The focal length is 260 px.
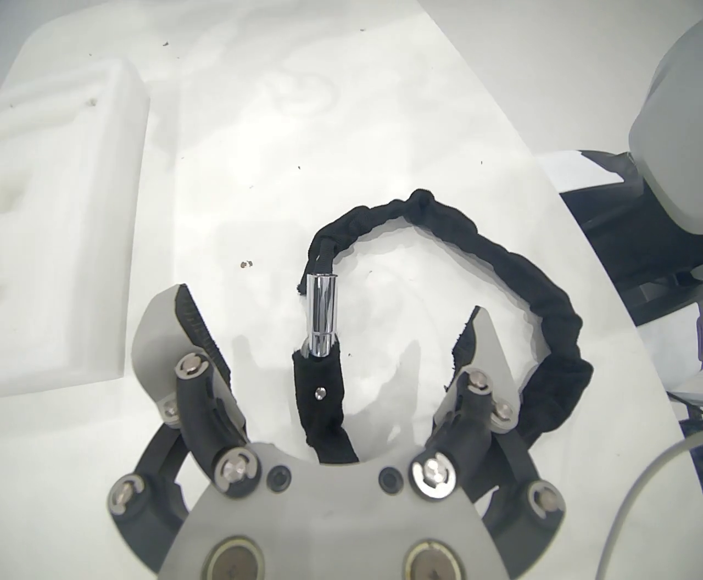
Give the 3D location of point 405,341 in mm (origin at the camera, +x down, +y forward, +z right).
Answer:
(33, 186, 49)

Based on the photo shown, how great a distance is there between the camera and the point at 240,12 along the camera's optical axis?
0.34 metres

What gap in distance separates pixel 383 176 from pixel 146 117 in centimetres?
25.5

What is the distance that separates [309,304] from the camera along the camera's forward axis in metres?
0.15

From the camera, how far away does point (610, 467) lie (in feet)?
0.52

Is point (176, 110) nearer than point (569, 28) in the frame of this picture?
Yes

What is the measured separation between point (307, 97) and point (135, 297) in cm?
25.8

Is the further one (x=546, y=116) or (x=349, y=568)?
(x=546, y=116)

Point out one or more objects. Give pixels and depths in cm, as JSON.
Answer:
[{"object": "lock", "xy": [511, 263], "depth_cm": 18.4}]

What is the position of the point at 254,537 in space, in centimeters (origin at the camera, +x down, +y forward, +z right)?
(4.7, 4.9, -1.6)

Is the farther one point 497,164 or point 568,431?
point 497,164

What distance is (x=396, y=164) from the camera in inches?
9.62

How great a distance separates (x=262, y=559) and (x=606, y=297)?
0.927ft

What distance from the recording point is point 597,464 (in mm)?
158

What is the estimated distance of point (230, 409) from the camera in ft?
0.26

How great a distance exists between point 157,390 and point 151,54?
0.44 meters

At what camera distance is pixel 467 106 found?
0.902ft

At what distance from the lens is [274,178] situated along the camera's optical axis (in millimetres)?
236
